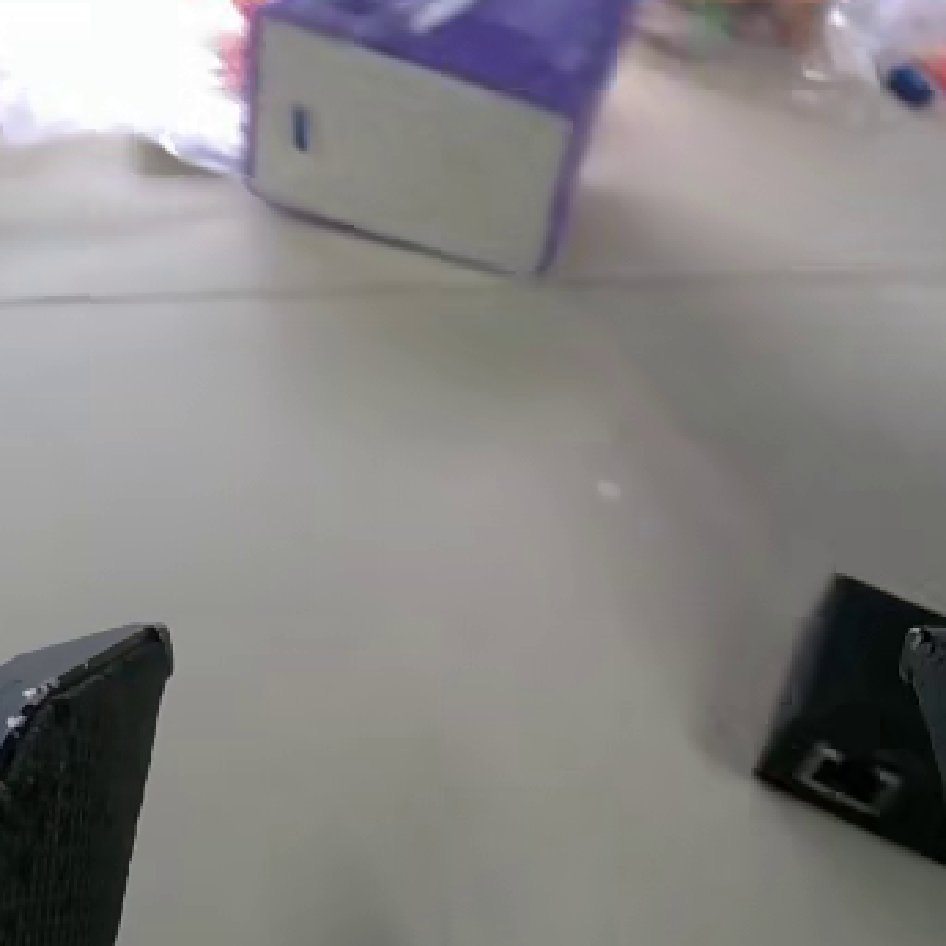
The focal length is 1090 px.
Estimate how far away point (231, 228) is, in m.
0.288
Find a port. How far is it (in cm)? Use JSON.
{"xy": [834, 777], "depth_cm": 17.2}
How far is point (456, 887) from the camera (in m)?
0.153
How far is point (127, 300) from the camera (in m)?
0.260
